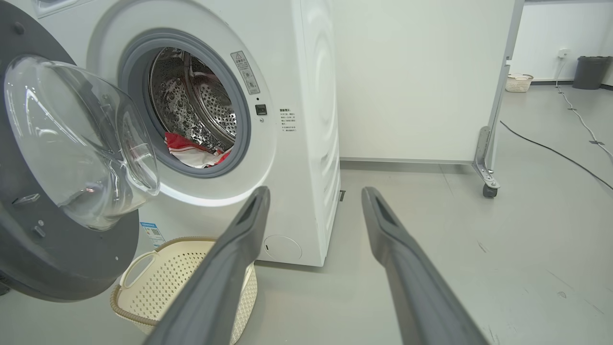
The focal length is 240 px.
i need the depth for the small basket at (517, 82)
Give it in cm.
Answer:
198.3 cm
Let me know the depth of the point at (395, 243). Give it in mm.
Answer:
77 mm
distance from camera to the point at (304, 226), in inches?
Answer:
21.4 in
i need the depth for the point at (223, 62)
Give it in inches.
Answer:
16.4 in
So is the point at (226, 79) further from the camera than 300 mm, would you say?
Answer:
yes
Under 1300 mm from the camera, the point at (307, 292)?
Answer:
yes
